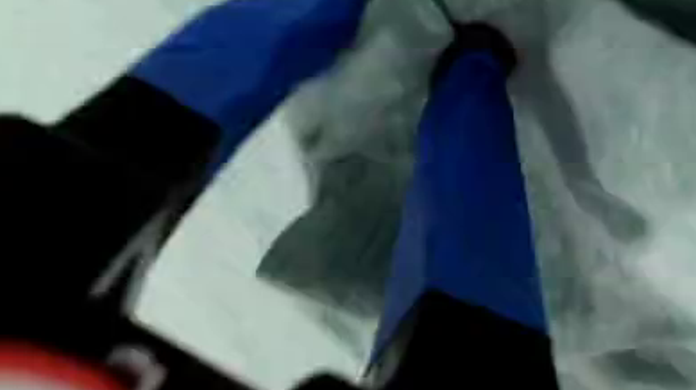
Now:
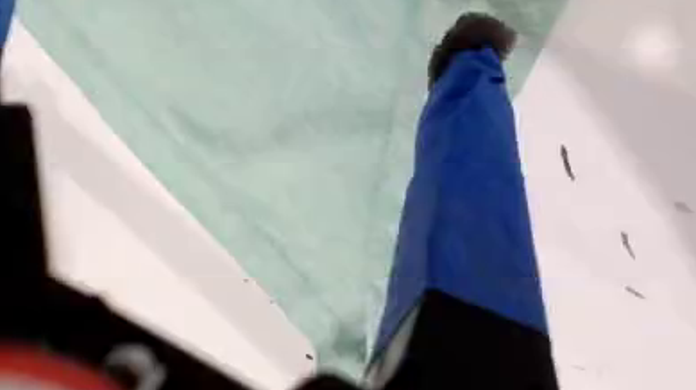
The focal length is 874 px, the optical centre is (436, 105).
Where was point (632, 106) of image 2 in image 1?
out of view
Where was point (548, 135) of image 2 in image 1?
out of view
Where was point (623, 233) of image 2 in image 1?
out of view
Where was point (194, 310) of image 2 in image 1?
out of view
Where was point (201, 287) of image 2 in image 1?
out of view
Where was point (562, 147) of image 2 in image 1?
out of view
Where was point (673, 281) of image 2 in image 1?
out of view
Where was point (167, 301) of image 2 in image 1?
out of view
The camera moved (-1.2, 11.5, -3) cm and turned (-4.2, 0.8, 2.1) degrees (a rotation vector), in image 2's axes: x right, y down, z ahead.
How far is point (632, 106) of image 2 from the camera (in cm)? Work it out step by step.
Same point in image 1: out of view, so can't triangulate
Estimated depth ≈ 23.4 cm
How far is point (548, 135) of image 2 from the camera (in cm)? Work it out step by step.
Same point in image 1: out of view, so can't triangulate
Estimated depth ≈ 25.5 cm
